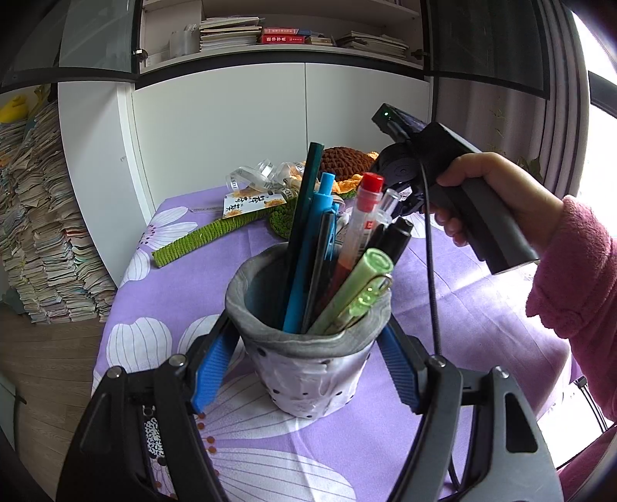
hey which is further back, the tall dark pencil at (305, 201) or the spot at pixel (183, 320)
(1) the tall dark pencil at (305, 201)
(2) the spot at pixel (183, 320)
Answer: 2
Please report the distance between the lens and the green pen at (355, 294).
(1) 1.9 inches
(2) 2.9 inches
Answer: 2
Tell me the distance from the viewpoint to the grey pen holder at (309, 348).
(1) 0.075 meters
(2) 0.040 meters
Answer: 1
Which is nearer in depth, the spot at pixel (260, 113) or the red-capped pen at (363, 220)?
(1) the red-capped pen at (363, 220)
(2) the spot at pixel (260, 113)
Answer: 1
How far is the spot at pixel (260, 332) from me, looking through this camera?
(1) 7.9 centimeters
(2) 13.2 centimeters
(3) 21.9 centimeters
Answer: 1
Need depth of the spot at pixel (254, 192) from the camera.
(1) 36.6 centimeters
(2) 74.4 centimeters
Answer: 1
